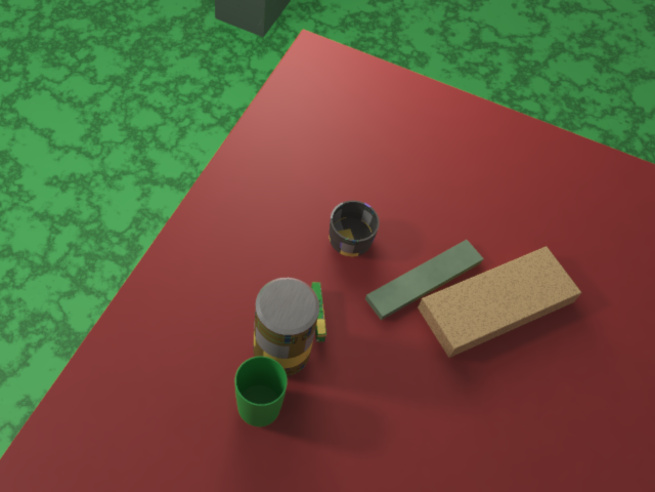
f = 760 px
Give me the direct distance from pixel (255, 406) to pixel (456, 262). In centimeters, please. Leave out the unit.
33.2
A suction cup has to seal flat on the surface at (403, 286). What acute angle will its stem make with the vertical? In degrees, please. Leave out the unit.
0
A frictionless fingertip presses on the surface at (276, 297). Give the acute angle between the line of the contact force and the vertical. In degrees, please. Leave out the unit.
0
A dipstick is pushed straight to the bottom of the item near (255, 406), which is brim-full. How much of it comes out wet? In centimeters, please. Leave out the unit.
7.3
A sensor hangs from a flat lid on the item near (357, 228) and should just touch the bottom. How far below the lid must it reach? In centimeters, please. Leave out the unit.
3.3
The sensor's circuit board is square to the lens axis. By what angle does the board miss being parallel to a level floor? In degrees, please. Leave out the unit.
32
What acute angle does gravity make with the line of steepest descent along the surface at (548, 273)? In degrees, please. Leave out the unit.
90
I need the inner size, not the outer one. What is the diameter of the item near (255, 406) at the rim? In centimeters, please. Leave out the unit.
5.1
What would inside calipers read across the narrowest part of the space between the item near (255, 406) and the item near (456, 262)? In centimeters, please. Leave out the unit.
15.7
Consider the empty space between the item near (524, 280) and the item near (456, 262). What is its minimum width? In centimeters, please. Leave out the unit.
0.9
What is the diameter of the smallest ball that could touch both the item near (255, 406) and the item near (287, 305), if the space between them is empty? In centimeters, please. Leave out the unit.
1.1
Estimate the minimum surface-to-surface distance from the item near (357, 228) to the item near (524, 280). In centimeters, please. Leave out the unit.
9.4
